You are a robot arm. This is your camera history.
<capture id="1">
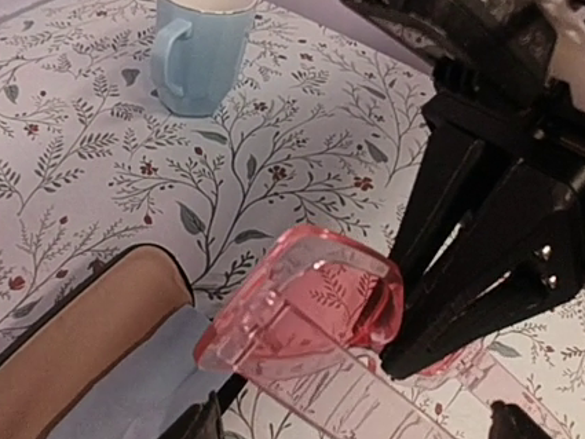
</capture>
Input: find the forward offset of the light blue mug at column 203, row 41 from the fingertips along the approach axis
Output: Around 28.3 centimetres.
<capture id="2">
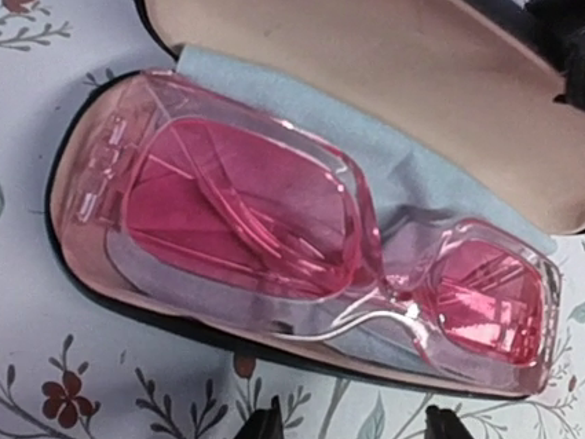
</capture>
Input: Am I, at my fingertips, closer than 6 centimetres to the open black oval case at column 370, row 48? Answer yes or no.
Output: No.
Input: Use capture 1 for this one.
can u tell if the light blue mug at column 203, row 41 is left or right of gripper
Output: Left.
